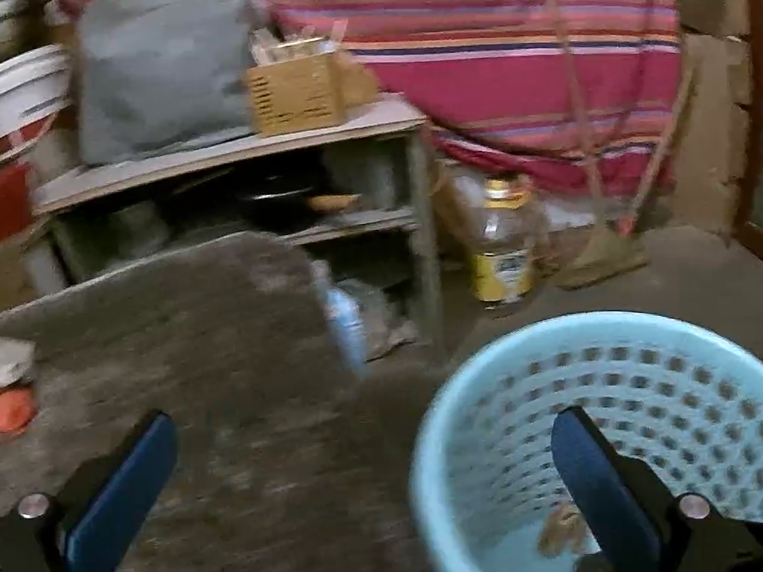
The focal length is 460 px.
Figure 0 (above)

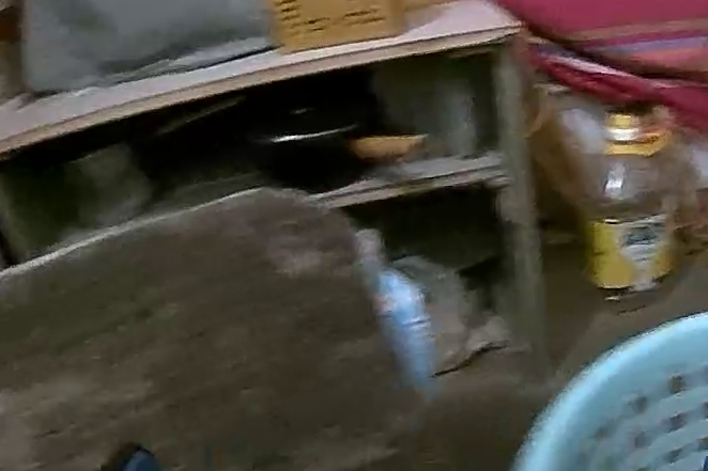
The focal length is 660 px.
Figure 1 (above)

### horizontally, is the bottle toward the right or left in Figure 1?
right

